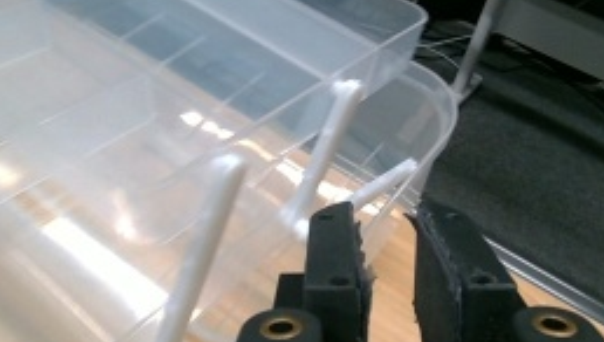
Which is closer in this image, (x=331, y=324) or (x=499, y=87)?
(x=331, y=324)

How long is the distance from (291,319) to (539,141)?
1.68m

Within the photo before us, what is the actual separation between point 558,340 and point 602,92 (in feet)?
6.68

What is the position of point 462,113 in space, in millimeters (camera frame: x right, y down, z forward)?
(520, -185, 1625)

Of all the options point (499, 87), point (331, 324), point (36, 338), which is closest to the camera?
point (331, 324)

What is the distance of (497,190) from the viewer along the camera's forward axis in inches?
54.70

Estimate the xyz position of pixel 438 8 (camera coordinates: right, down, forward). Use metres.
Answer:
(0.537, -0.632, 1.994)

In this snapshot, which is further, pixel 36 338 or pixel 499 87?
pixel 499 87

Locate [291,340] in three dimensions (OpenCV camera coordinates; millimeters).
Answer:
(-1, 22, 65)

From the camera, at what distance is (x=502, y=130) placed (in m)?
1.59

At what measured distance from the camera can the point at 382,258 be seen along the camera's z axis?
37.0 cm

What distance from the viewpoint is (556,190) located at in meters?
1.42

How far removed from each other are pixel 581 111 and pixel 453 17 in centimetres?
60.9

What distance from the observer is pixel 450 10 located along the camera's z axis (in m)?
1.97

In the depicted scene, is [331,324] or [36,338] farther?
[36,338]

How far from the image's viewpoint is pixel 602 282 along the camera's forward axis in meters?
1.20

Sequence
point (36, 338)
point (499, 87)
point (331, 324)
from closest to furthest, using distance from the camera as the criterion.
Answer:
1. point (331, 324)
2. point (36, 338)
3. point (499, 87)

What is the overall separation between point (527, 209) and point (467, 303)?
1417 millimetres

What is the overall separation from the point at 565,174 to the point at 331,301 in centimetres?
160.8

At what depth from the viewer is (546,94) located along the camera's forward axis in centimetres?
175.8

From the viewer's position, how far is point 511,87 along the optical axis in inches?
69.39

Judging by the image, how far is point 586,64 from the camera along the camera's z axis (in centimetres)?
141.3

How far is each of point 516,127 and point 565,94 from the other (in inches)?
13.27
